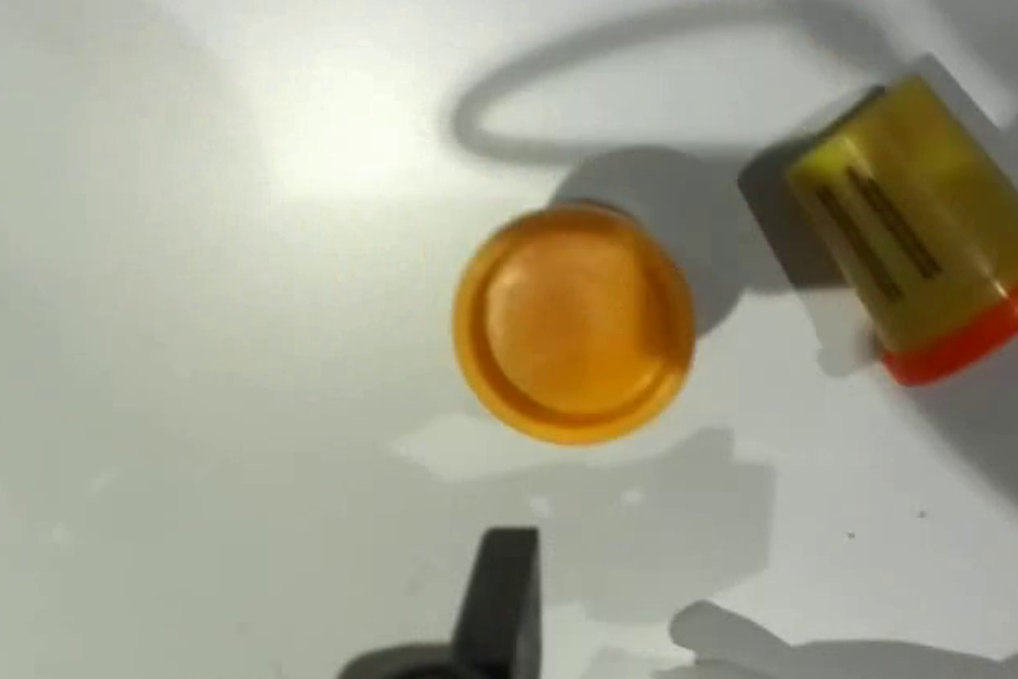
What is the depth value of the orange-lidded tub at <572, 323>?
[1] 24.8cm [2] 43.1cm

[1] 24.8cm

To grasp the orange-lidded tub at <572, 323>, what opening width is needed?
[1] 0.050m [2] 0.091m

[1] 0.050m

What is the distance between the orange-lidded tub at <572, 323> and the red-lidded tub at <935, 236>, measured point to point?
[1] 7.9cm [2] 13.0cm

[1] 7.9cm

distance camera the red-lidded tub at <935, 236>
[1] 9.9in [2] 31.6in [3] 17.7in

[1] 9.9in

